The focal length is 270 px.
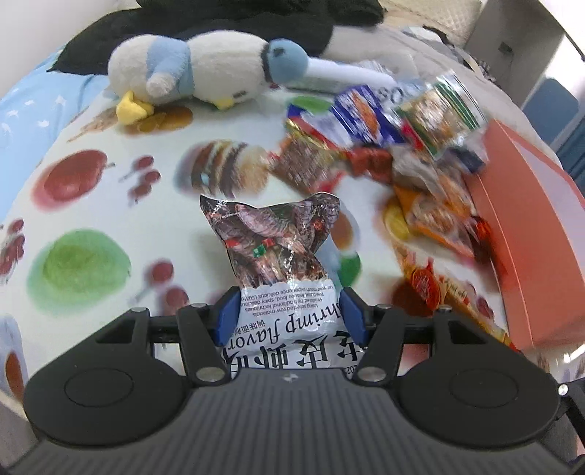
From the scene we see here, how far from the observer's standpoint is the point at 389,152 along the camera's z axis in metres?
0.314

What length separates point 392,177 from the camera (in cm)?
32.7

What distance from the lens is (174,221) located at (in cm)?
23.3

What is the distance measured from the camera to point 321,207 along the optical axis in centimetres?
17.6

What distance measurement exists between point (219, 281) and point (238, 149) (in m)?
0.169

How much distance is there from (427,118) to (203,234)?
33.8cm

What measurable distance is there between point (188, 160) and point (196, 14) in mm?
366

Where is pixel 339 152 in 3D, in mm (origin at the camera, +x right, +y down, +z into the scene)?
(56, -90, 308)

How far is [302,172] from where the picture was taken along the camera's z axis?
0.292m

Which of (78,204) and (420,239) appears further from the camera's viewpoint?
(420,239)

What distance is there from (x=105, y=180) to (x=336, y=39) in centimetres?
54.2

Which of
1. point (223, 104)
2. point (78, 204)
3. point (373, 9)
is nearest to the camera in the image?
point (78, 204)

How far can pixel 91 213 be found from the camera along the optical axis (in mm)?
212

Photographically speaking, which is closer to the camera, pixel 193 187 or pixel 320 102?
pixel 193 187

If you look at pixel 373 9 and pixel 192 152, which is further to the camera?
pixel 373 9

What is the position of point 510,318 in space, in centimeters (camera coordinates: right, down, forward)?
(26.8, 10.9, 24.2)

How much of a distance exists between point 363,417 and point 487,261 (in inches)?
13.86

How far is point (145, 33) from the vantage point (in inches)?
15.26

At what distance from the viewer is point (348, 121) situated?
33.5cm

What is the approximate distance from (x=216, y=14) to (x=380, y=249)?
51.9 centimetres

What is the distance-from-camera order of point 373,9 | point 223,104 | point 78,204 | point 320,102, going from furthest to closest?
1. point 373,9
2. point 320,102
3. point 223,104
4. point 78,204

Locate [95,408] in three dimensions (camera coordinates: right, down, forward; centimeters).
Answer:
(-4.3, 4.0, 3.9)

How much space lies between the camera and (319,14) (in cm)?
49.4
